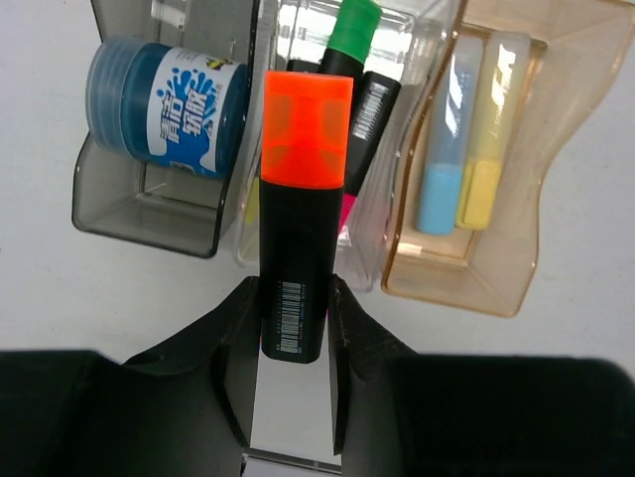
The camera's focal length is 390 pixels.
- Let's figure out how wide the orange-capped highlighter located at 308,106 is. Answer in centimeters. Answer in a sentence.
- From the image, the width of the orange-capped highlighter located at 308,106 is estimated at 2.6 centimeters.
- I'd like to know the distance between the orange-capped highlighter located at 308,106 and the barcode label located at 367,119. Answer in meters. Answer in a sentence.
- The distance from the orange-capped highlighter located at 308,106 to the barcode label located at 367,119 is 0.132 meters.
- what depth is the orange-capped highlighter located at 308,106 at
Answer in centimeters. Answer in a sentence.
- The camera is separated from the orange-capped highlighter located at 308,106 by 11.2 centimeters.
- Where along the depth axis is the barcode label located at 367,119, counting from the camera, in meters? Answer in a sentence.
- The distance between the lens and the barcode label located at 367,119 is 0.234 meters.
